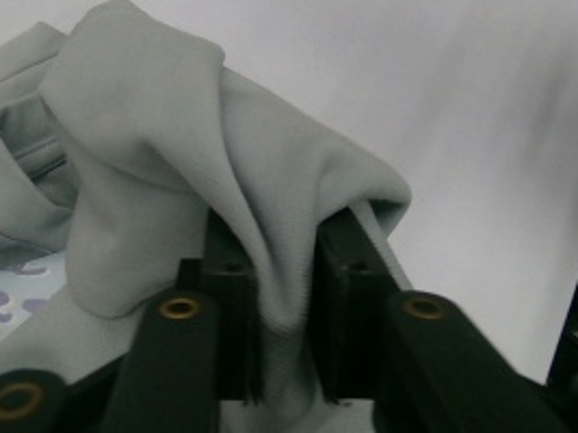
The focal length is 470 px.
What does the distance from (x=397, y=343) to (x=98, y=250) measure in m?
0.07

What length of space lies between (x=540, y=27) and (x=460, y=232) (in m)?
0.16

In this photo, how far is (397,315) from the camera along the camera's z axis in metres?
0.07

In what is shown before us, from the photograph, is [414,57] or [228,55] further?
[414,57]

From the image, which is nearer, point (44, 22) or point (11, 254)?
point (11, 254)

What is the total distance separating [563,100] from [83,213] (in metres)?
0.28

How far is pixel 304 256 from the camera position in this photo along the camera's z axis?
0.09 m

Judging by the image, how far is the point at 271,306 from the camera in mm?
86

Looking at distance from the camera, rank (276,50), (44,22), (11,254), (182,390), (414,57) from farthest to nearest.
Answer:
(414,57), (276,50), (44,22), (11,254), (182,390)

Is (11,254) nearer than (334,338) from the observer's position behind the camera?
No

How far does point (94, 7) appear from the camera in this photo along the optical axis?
0.21 metres

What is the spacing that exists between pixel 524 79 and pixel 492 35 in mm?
32

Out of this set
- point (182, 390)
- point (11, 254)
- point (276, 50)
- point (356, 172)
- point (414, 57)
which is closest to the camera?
point (182, 390)

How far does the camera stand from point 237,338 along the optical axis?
0.08m

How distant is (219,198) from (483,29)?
0.26m

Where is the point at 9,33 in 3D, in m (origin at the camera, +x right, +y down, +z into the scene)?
(-0.125, -0.082, 0.194)

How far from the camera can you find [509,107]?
0.28 meters

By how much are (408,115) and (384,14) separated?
0.207 feet

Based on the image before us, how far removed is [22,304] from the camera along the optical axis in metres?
0.15

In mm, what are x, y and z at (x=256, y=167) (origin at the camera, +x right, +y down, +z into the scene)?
(-7, -10, 95)

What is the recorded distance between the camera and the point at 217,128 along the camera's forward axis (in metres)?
0.09

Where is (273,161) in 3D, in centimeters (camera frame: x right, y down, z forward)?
(-0.3, -1.1, 9.6)

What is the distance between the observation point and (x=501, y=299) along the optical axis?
240 millimetres
